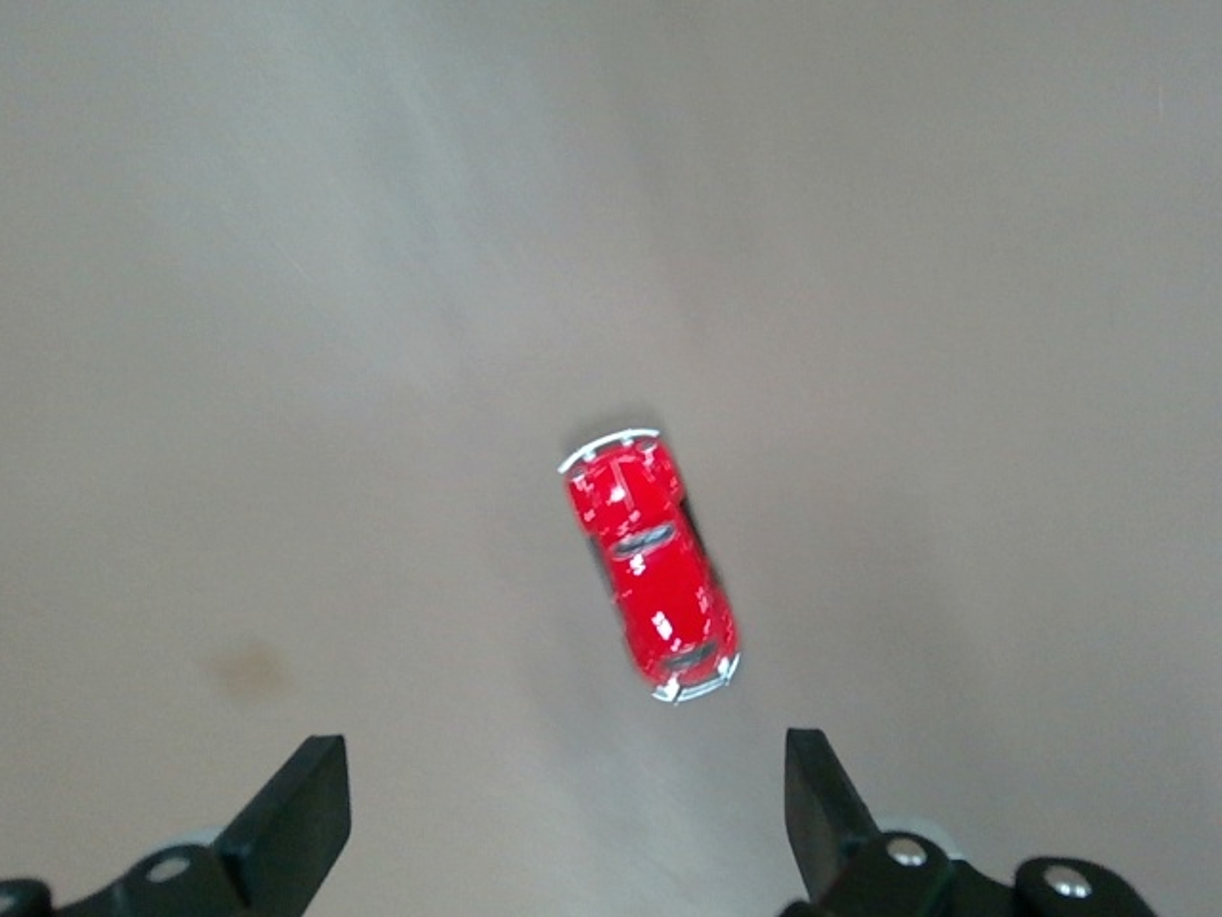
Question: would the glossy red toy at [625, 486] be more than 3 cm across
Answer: yes

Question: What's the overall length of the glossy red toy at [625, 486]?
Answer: approx. 12.0 cm

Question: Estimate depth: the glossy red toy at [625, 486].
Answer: approx. 30.2 cm

